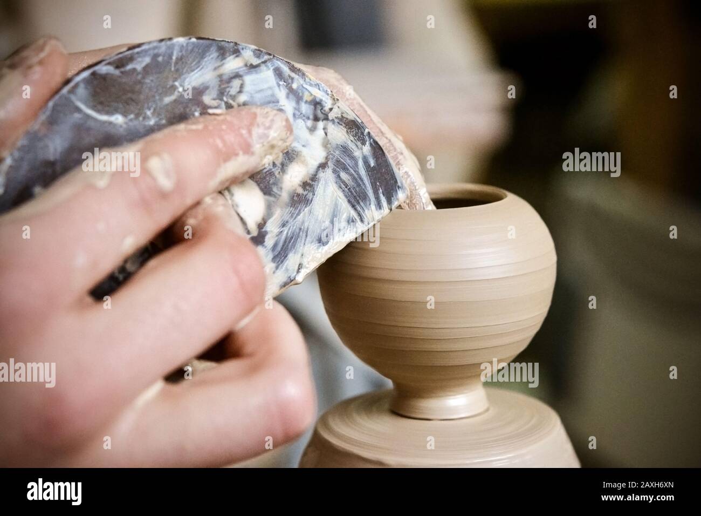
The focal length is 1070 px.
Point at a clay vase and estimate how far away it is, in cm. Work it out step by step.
Pixel: (441, 335)
Opposite edges: (418, 464), (469, 184)
Span in pixels = sqrt((469 - 418)^2 + (464 - 184)^2) = 285 px
Real span ≈ 7.5 cm
Distance from the camera = focal length * real span / span in pixels = 1070 * 7.5 / 285 = 28.2 cm
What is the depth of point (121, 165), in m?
0.220
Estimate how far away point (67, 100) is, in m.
0.231
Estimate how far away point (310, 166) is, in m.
0.257
